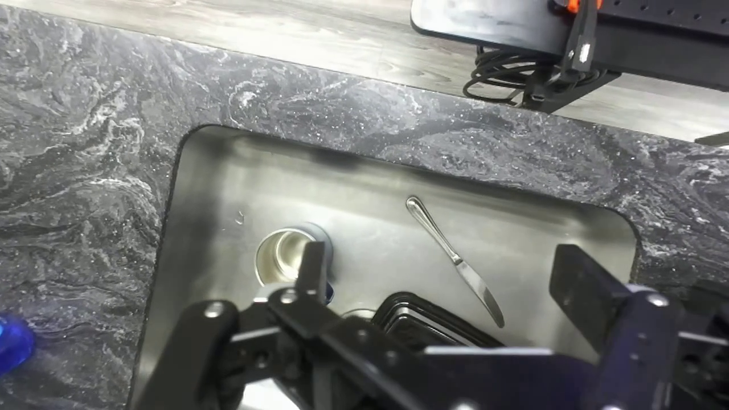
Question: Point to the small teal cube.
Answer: not in view

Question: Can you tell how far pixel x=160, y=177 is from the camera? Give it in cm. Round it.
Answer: 48 centimetres

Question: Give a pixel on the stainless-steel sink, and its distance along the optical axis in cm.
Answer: x=364, y=187, 61 centimetres

